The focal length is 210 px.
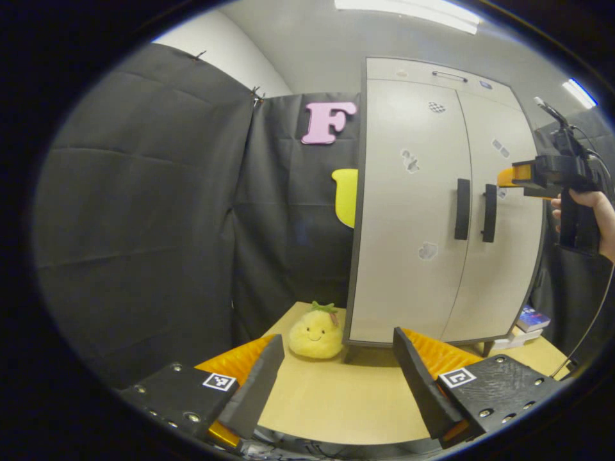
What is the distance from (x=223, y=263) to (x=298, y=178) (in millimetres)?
620

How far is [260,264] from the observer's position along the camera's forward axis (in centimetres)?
108.4

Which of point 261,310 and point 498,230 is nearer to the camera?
point 498,230

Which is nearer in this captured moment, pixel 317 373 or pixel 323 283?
pixel 317 373

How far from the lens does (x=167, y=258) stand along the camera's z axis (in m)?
0.68

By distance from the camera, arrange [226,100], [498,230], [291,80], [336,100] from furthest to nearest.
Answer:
[291,80], [336,100], [226,100], [498,230]

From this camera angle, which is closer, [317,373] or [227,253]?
[317,373]

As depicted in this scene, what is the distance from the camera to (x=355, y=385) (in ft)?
1.34

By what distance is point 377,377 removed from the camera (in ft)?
1.41

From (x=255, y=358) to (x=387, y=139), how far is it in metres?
0.51

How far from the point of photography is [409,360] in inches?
3.58

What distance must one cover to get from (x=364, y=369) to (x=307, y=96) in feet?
5.18

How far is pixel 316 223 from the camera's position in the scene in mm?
1005

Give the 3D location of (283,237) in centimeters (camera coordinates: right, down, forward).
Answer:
(-12.5, 3.9, 105.4)

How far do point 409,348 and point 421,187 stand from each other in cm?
41.2

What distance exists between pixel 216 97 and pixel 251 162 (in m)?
0.49

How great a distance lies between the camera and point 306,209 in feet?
3.33

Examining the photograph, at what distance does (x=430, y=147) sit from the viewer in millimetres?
385

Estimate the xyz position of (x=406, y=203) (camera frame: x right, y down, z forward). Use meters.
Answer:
(0.220, -0.071, 0.417)

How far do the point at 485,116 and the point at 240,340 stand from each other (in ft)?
5.45

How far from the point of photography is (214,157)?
0.88 meters

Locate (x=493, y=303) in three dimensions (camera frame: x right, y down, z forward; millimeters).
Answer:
(487, 226, 341)

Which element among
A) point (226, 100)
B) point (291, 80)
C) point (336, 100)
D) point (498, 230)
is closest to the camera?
point (498, 230)
